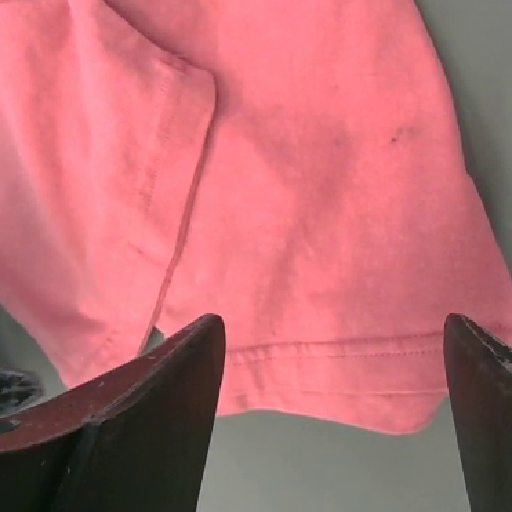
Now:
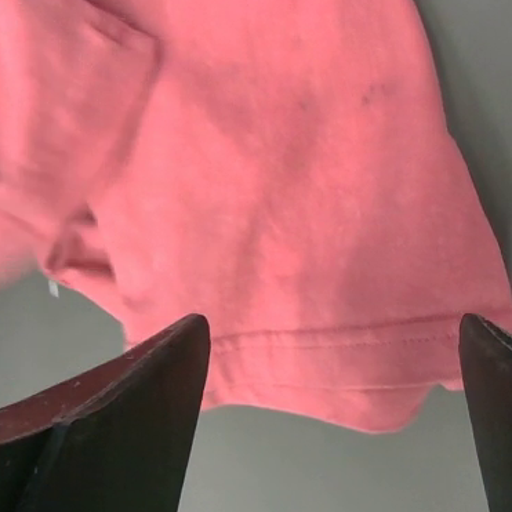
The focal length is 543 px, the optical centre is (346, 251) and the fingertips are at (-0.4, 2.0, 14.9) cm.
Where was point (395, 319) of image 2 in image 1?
[416, 332]
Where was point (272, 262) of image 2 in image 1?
[305, 280]
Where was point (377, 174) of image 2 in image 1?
[402, 205]
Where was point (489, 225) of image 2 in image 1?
[500, 252]
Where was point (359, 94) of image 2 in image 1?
[388, 135]
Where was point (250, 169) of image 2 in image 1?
[288, 196]
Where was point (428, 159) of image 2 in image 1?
[448, 194]
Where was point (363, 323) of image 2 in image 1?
[387, 335]
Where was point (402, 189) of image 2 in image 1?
[425, 219]
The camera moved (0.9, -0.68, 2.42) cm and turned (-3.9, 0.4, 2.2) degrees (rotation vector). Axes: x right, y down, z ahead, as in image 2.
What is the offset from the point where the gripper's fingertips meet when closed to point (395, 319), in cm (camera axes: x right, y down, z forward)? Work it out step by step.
Same point in image 1: (416, 332)
Lens distortion: small
Corrected for the turn = (416, 332) rotated by (3.9, -0.4, -2.2) degrees = (414, 292)
Parallax in y = 292 - 319 = -27 px
Pixels from centre = 292 - 251 = 41 px
Depth = (focal length * move down - pixels from centre * move ahead) / parallax = (543 * (-0.68) - 41 * 2.42) / (-27) = (-369.24 - 99.22) / (-27) = -468.46 / (-27) = 17.4 cm
Right of the camera = (x - centre x) * depth / focal length = (395 - 346) * 17.4 / 543 = 1.6 cm
Down from the camera = (y - centre y) * depth / focal length = (319 - 251) * 17.4 / 543 = 2.2 cm
From the fingertips = (right, down, depth) - fingertips = (1.6, 2.2, 17.4) - (-0.4, 2.0, 14.9) = (2.0, 0.2, 2.5) cm
Is that point where the fingertips would close? no
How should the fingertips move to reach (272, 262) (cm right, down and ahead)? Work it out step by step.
Same point in image 1: (305, 280)
Lens distortion: small
Corrected for the turn = (305, 280) rotated by (3.9, -0.4, -2.2) degrees = (302, 245)
Parallax in x = 302 - 272 = 30 px
Pixels from centre = 302 - 346 = -44 px
Depth = (focal length * move right - pixels from centre * move ahead) / parallax = (543 * 0.9 - (-44) * 2.42) / 30 = (488.7 - (-106.48)) / 30 = 595.18 / 30 = 19.8 cm
Right of the camera = (x - centre x) * depth / focal length = (272 - 346) * 19.8 / 543 = -2.7 cm
Down from the camera = (y - centre y) * depth / focal length = (262 - 251) * 19.8 / 543 = 0.4 cm
From the fingertips = (right, down, depth) - fingertips = (-2.7, 0.4, 19.8) - (-0.4, 2.0, 14.9) = (-2.3, -1.6, 4.9) cm
Is that point where the fingertips would close? no
